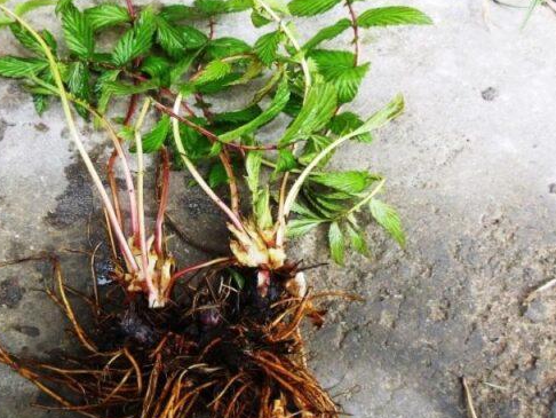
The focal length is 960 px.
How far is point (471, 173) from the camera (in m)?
0.67
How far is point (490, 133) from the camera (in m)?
0.69
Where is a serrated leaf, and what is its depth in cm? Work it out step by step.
Location: (392, 17)
Endpoints: (357, 18), (429, 17)
Apparent size = √((429 - 357)² + (18 - 17)²) = 72 px
Physical size ≈ 4.5 cm
Depth = focal length × physical size / apparent size = 960 × 4.5 / 72 = 60.0 cm
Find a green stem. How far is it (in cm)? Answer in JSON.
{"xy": [70, 125], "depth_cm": 59.7}
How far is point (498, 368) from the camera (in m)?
0.63
